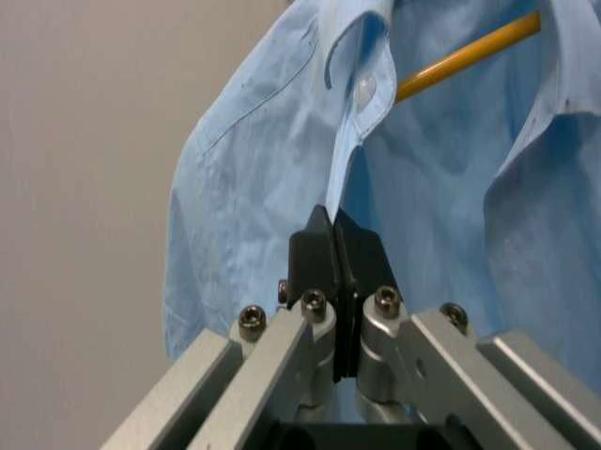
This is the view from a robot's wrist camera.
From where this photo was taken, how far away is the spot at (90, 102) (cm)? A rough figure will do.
51 centimeters
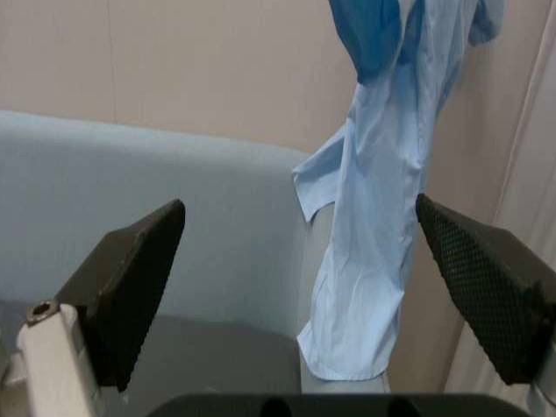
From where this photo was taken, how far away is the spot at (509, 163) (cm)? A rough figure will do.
77 centimeters
